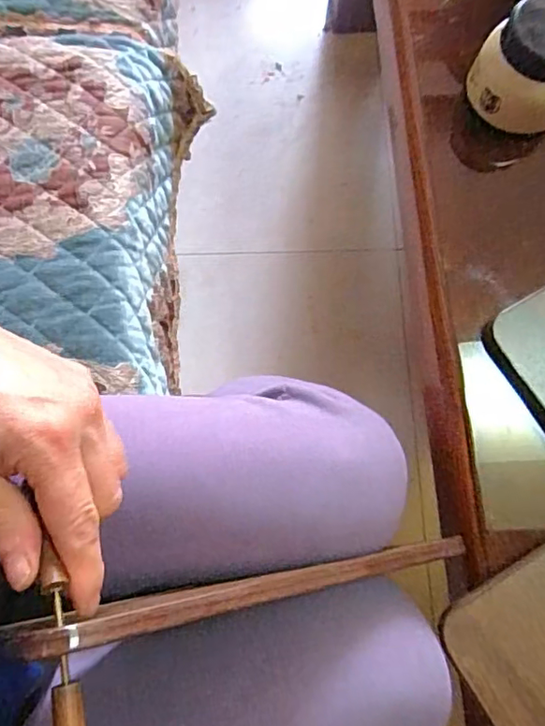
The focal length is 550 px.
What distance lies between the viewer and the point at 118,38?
0.58 meters

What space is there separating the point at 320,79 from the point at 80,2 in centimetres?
55.3

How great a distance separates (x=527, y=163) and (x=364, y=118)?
22.43 inches

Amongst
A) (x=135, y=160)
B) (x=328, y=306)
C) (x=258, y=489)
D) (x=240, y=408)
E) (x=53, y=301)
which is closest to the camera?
(x=258, y=489)

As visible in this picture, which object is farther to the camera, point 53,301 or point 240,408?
point 53,301

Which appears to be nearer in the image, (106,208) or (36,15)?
(106,208)

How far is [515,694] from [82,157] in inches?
21.56

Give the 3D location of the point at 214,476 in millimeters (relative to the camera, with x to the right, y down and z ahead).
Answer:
(-36, 71, 343)

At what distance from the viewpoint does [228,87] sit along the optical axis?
3.292 ft

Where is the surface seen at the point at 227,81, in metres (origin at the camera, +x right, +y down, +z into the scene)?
(-0.085, -0.520, 1.005)

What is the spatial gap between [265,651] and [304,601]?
0.117ft

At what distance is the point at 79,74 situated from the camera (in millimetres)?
545

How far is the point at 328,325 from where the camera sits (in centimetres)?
90.2

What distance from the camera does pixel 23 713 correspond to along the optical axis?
0.30m

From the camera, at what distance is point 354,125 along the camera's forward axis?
1.00 metres

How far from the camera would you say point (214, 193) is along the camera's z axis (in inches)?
37.23

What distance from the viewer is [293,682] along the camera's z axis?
0.987 feet

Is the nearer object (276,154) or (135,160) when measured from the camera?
(135,160)

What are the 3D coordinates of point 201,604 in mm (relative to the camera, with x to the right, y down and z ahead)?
(-32, 107, 244)

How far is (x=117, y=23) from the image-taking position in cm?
58.8

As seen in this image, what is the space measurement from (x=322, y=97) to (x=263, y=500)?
90.0 centimetres

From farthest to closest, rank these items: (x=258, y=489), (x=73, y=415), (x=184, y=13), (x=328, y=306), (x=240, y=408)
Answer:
(x=184, y=13), (x=328, y=306), (x=240, y=408), (x=258, y=489), (x=73, y=415)

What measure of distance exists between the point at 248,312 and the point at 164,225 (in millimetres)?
302
